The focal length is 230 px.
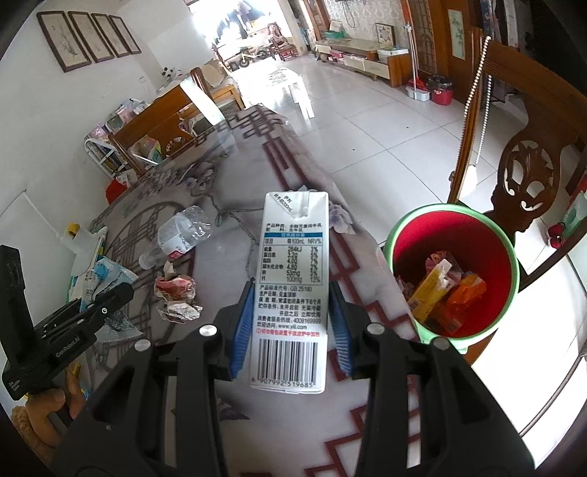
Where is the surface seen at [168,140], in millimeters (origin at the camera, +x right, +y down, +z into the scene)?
(-441, -322, 680)

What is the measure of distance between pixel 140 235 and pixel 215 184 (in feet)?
0.780

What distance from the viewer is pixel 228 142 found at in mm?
547

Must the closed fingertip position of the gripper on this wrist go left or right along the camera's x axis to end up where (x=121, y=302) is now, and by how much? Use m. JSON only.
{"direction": "left", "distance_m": 0.155}

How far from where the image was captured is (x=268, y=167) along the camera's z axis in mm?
420

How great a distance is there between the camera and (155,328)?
0.988 feet

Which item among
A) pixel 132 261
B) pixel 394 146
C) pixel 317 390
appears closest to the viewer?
pixel 317 390

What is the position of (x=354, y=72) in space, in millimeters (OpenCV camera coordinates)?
(838, -2094, 2376)

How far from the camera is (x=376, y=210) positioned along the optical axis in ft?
3.801

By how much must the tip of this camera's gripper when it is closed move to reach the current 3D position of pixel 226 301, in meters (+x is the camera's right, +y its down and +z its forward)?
(-0.091, 0.060, 0.160)

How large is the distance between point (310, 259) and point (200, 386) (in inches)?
3.11

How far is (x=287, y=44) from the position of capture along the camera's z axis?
3.601m

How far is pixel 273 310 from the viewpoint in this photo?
106 millimetres

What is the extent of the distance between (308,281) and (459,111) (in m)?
2.234

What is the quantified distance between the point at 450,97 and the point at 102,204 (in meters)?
2.699

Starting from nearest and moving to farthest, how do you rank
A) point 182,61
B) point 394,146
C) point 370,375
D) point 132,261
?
point 370,375, point 132,261, point 394,146, point 182,61

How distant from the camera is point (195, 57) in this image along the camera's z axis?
2.514 m

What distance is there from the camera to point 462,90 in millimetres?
1325

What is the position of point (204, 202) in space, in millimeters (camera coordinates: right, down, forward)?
(-177, -56, 432)

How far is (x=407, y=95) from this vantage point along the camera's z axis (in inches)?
67.69

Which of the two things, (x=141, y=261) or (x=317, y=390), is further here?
(x=141, y=261)

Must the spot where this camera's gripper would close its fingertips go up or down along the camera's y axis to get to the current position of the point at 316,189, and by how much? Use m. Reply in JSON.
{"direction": "up", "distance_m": 0.099}

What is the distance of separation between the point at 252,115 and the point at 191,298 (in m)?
0.532

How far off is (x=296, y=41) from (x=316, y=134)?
139.26 inches

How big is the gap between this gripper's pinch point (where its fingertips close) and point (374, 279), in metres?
0.145

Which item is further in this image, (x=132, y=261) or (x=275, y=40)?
(x=275, y=40)
